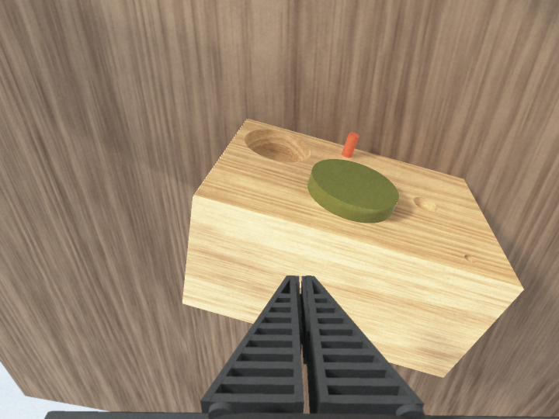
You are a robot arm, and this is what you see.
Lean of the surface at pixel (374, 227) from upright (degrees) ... 0
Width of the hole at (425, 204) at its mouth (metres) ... 0.013
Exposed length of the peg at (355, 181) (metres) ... 0.008
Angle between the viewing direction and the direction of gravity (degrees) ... 35
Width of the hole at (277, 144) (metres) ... 0.040
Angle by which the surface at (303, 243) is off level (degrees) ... 0
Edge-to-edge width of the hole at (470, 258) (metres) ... 0.005
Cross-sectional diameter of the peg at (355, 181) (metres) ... 0.045
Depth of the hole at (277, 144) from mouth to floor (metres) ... 0.016
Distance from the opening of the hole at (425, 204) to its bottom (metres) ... 0.005
